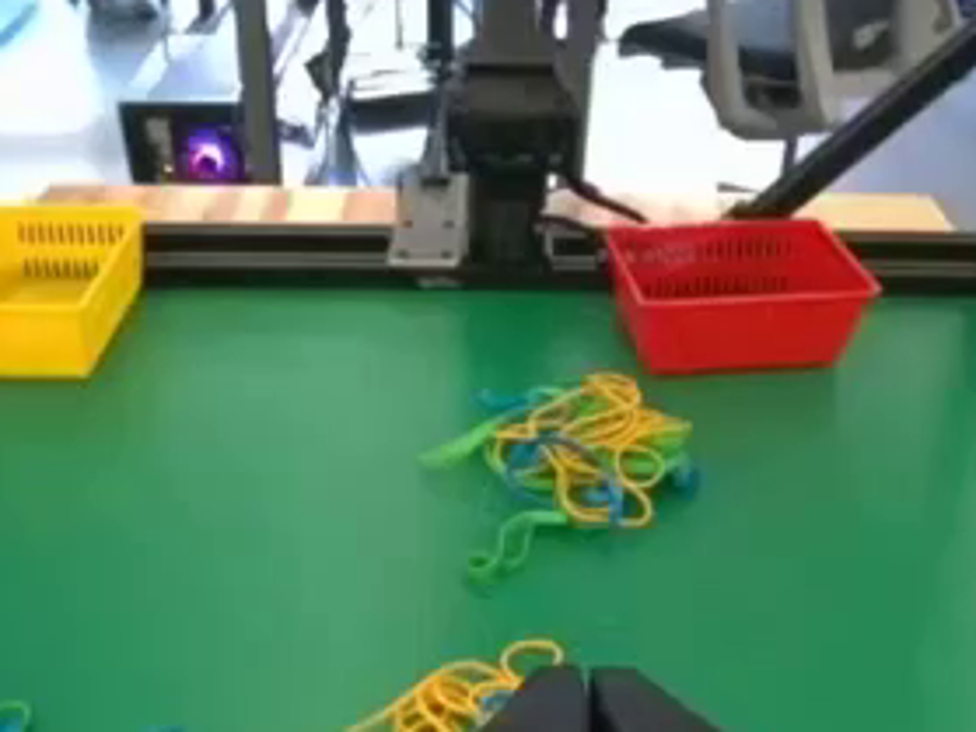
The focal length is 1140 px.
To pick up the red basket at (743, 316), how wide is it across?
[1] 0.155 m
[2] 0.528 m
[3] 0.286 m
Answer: [1] 0.155 m
